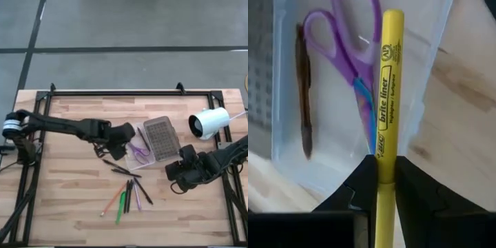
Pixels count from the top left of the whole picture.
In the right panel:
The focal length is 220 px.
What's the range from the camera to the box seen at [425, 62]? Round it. Depth: 17 centimetres.
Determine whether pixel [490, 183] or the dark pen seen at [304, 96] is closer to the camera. Looks like pixel [490, 183].
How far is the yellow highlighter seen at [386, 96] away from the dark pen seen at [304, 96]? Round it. Straight line: 15 centimetres.
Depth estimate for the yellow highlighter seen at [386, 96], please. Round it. Estimated at 9 centimetres.
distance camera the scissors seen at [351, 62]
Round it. It's 19 centimetres away.
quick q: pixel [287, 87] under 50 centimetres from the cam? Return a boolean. True
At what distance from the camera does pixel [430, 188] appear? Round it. The camera is 7 centimetres from pixel [430, 188].
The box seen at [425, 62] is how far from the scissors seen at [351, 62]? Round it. Somewhere around 6 centimetres.
